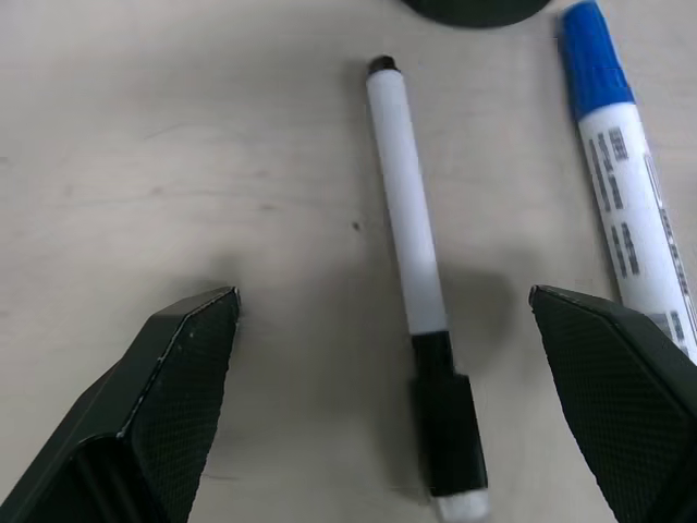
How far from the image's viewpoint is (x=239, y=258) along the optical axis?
0.342 feet

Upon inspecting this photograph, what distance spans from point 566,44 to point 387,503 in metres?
0.127

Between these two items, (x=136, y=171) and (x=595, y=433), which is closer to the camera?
(x=595, y=433)

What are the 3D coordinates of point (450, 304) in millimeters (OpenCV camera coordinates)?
(25, 9, 104)

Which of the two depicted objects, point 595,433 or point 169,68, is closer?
point 595,433

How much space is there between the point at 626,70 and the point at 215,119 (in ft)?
0.389

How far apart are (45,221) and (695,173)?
0.572ft

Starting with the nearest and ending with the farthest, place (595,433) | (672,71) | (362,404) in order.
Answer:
(595,433), (362,404), (672,71)

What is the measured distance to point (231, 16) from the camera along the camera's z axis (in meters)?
0.116

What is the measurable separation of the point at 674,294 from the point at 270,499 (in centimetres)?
10.0

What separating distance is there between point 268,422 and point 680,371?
0.253 ft

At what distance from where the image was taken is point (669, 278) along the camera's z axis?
0.315ft

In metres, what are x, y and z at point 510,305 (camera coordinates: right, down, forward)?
(0.040, 0.010, 0.106)

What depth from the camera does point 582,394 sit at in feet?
0.261

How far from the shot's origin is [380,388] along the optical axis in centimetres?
9.9

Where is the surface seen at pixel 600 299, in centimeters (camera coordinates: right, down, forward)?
(5.0, 0.6, 8.4)

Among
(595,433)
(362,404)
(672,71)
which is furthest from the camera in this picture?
(672,71)

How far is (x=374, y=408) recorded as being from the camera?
99 mm

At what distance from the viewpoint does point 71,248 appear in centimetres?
10.4

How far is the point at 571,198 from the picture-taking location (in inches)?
4.45

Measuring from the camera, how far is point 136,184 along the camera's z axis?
0.106 metres

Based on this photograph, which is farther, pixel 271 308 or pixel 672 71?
pixel 672 71

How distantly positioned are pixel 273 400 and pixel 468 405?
0.043 m
